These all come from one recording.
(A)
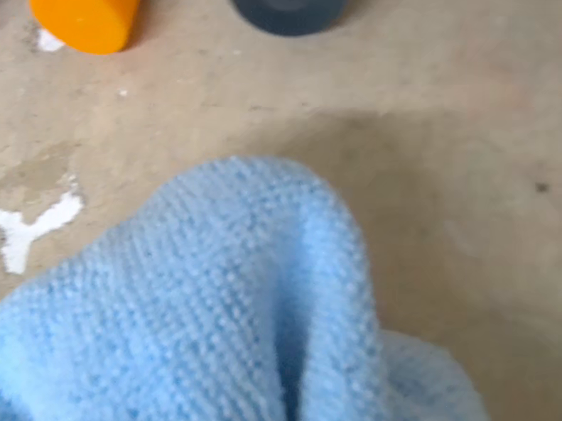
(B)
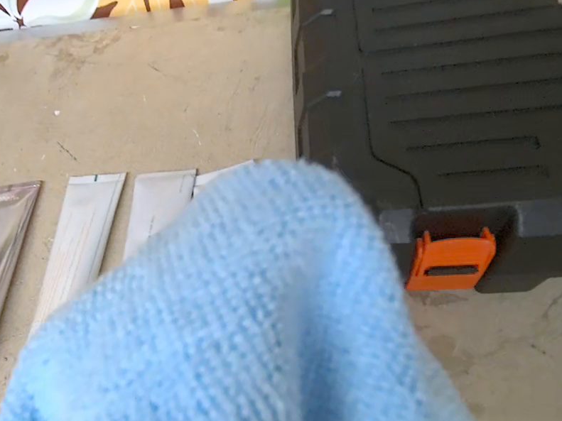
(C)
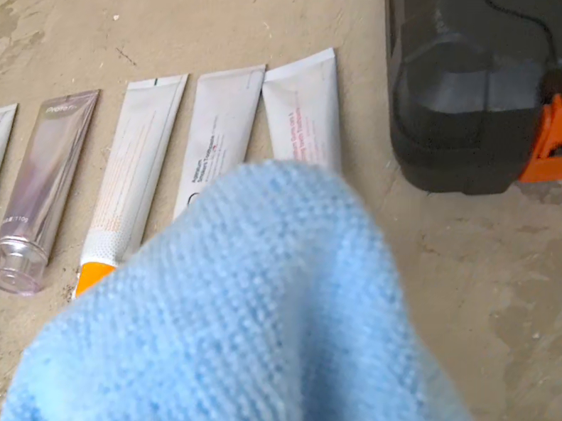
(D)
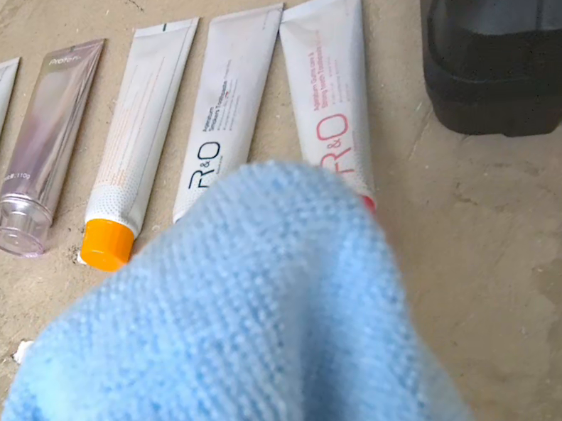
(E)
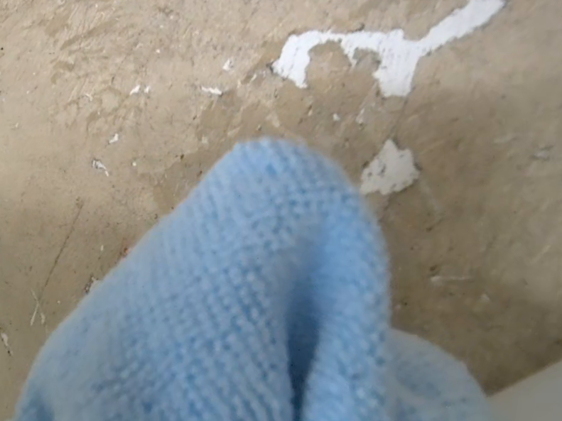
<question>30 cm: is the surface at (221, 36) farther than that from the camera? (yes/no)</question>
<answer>no</answer>
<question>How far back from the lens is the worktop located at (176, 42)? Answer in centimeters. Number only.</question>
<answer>19.2</answer>
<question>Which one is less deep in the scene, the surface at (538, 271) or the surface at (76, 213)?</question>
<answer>surface at (538, 271)</answer>
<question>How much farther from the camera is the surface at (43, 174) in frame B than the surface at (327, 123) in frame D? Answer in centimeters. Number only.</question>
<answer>12.9</answer>
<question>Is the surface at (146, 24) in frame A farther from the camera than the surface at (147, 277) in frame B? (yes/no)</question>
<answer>yes</answer>
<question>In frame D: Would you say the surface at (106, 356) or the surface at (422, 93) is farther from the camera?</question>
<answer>surface at (422, 93)</answer>
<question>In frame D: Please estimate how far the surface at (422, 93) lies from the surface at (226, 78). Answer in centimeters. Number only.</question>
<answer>10.7</answer>
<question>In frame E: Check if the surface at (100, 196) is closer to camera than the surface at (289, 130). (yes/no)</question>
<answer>no</answer>
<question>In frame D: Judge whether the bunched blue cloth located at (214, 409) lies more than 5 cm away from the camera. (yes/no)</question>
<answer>yes</answer>
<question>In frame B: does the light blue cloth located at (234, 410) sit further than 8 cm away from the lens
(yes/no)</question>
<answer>no</answer>
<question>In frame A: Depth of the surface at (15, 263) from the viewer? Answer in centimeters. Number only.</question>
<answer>13.5</answer>
